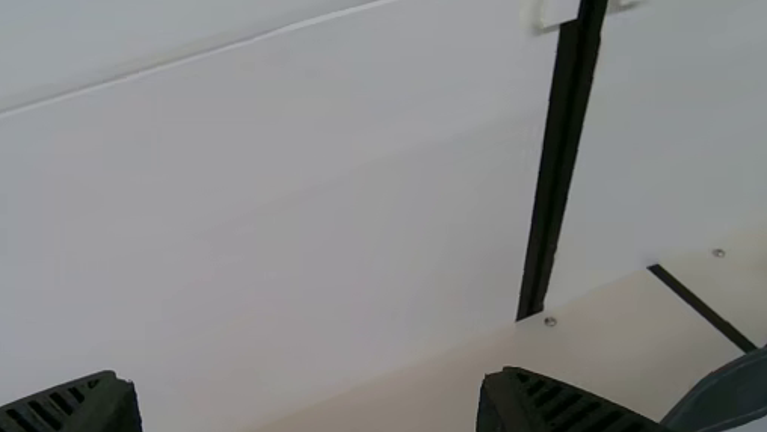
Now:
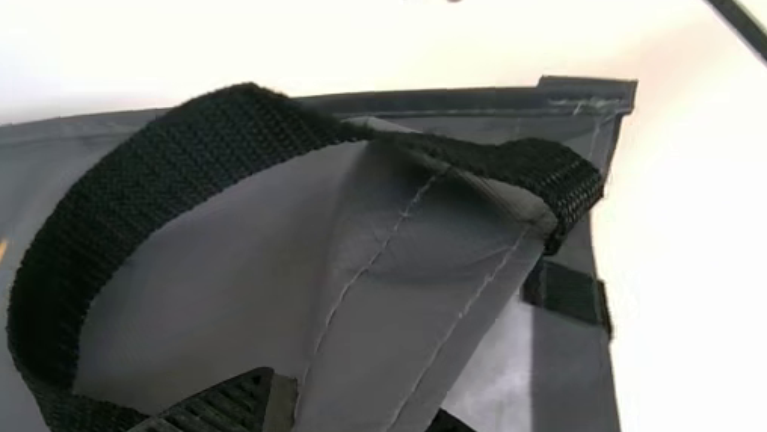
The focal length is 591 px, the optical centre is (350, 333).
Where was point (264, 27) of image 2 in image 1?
[431, 337]
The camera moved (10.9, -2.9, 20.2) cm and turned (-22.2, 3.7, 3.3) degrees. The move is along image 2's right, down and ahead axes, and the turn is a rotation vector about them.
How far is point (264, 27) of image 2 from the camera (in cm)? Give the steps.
Match in image 1: (431, 337)
Lens distortion: small
Corrected for the turn = (431, 337) rotated by (22.2, -3.7, -3.3) degrees = (390, 93)
Disparity in x = 390 - 264 = 126 px
Pixels from centre = 390 - 350 = 40 px
Depth = (focal length · move right - pixels from centre · move ahead) / disparity = (591 · 10.9 - 40 · 20.2) / 126 = (6441.9 - 808) / 126 = 5633.9 / 126 = 44.7 cm
